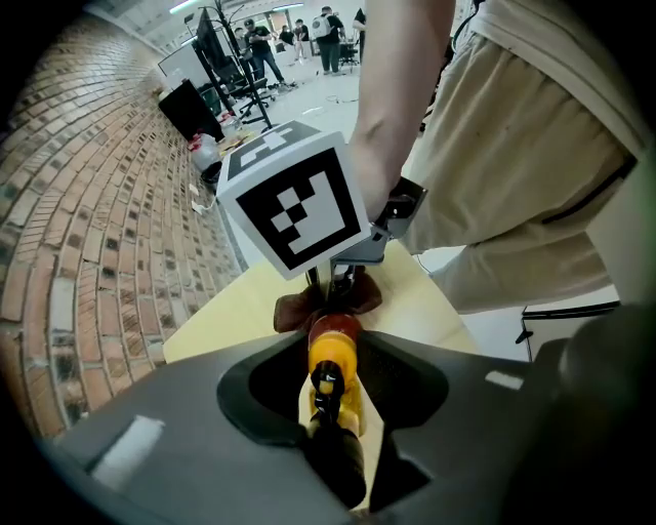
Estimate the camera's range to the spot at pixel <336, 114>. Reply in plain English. 1.59 m, roughly.
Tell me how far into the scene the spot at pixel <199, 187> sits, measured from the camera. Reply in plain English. Roughly 0.98 m from the viewpoint.
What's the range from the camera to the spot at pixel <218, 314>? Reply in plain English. Its depth is about 0.25 m.
